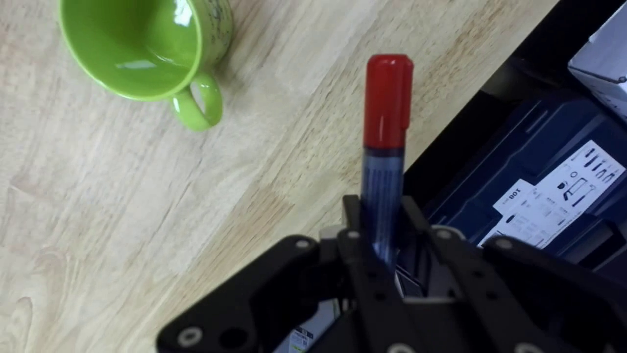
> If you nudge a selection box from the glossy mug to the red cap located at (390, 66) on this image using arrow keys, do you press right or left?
right
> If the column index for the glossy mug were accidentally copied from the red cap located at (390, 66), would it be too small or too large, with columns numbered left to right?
too large
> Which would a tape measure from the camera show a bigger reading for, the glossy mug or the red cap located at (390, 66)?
the glossy mug
